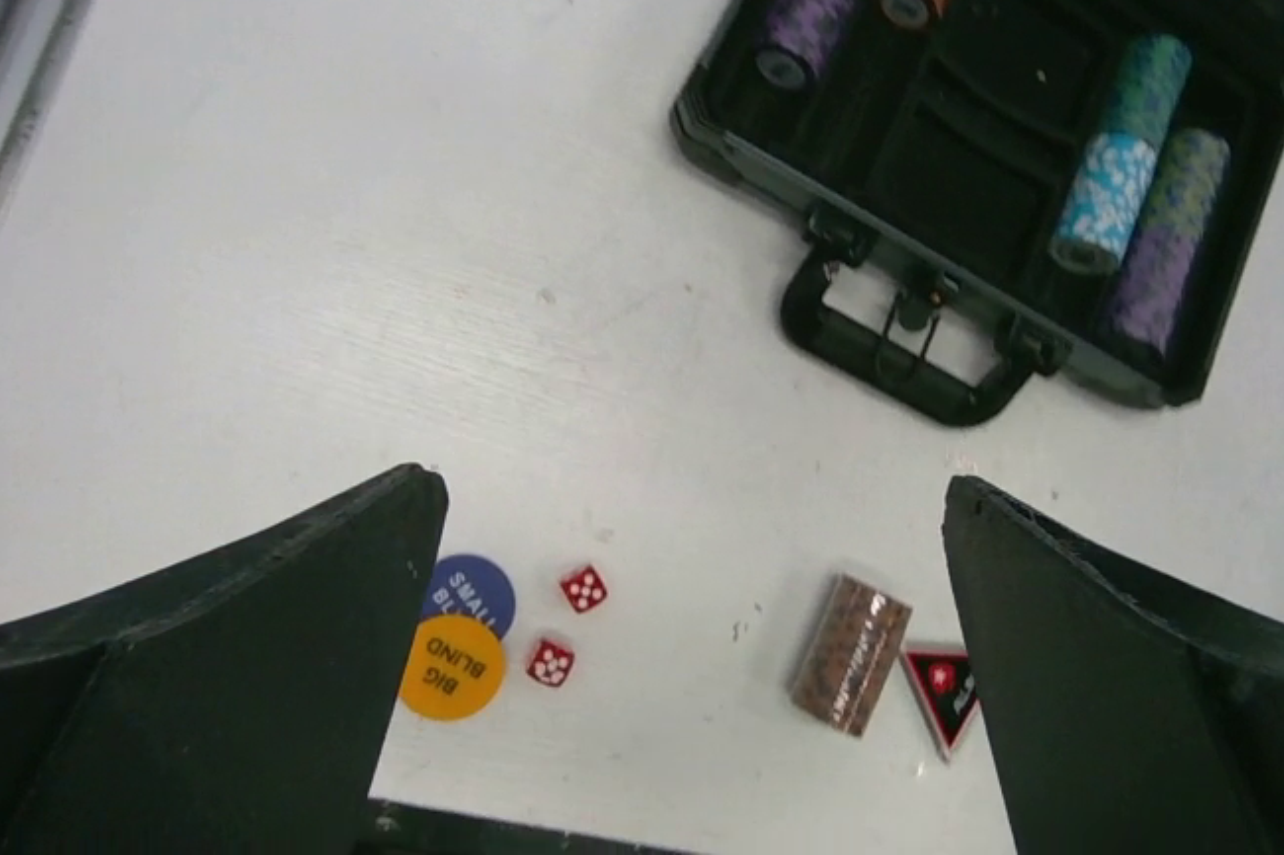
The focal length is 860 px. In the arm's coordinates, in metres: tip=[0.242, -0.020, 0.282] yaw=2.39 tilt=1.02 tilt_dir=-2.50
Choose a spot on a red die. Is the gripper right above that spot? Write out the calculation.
Red die: at (585, 589)
Going straight down, the gripper lands at: (549, 486)
Offset right in the image ≈ 0.018 m
Offset up in the image ≈ -0.049 m
Image right, in the arm's axes = (cos(yaw), sin(yaw)) = (cos(2.39), sin(2.39)) = (-0.731, 0.683)
Image up, in the arm's axes = (-sin(yaw), cos(yaw)) = (-0.683, -0.731)
Move = offset right × image right + offset up × image up = 0.018 × (-0.731, 0.683) + (-0.049) × (-0.683, -0.731) = (0.020, 0.048) m
Target = tip + move = (0.242, -0.020) + (0.020, 0.048) = (0.262, 0.028) m
Distance to move = √(0.020² + 0.048²) = 0.052 m
Lined up (within 0.02 m)? 0.052 ≥ 0.02, so no
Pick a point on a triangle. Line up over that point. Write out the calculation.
Triangle: at (941, 668)
Going straight down, the gripper lands at: (549, 486)
Offset right in the image ≈ 0.206 m
Offset up in the image ≈ -0.093 m
Image right, in the arm's axes = (cos(yaw), sin(yaw)) = (cos(2.39), sin(2.39)) = (-0.731, 0.683)
Image up, in the arm's axes = (-sin(yaw), cos(yaw)) = (-0.683, -0.731)
Move = offset right × image right + offset up × image up = 0.206 × (-0.731, 0.683) + (-0.093) × (-0.683, -0.731) = (-0.087, 0.209) m
Target = tip + move = (0.242, -0.020) + (-0.087, 0.209) = (0.155, 0.189) m
Distance to move = √((-0.087)² + 0.209²) = 0.226 m
Lined up before the move (within 0.02 m)? 0.226 ≥ 0.02, so no
